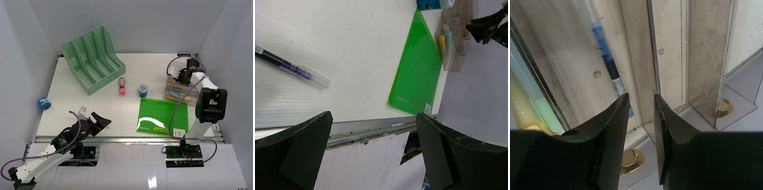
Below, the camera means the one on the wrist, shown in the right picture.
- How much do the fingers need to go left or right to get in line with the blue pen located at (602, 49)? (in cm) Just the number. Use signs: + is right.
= -3.9
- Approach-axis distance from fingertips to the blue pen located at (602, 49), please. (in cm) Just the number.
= 5.6
